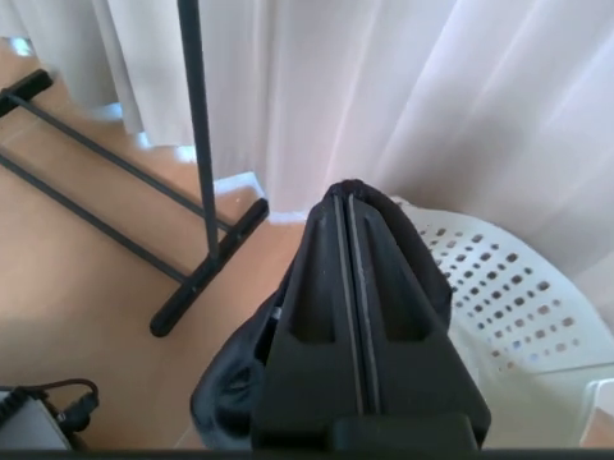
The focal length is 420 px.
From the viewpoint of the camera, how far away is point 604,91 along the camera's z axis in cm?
46.4

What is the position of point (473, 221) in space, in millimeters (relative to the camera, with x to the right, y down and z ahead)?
(291, -14, 718)

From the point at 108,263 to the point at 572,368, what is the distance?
0.923 meters

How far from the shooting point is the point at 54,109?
3.785 feet

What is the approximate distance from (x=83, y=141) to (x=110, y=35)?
0.342m

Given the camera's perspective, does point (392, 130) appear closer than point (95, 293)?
Yes

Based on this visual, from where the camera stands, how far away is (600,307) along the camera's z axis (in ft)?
2.221

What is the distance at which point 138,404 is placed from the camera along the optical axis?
0.792 metres

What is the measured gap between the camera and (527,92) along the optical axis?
0.522 meters

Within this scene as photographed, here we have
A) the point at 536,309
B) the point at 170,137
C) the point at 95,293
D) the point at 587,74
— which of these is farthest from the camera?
the point at 170,137

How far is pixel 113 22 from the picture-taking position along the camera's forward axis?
807 mm

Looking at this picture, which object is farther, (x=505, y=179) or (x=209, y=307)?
(x=209, y=307)

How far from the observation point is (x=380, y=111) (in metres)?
0.674

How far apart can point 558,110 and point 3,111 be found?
50.99 inches

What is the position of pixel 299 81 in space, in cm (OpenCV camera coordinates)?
(-0.9, -24.9, 70.0)

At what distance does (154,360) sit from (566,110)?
0.816 meters

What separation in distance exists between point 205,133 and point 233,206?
1.495 ft

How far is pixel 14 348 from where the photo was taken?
32.30 inches

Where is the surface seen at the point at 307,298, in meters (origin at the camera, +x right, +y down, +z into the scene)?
(0.000, 0.015, 0.089)

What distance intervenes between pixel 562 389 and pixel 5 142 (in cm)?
134.6

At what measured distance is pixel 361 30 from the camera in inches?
24.88

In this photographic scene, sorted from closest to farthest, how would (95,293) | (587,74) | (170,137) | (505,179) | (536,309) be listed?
(587,74) < (505,179) < (536,309) < (95,293) < (170,137)

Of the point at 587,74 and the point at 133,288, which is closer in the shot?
the point at 587,74
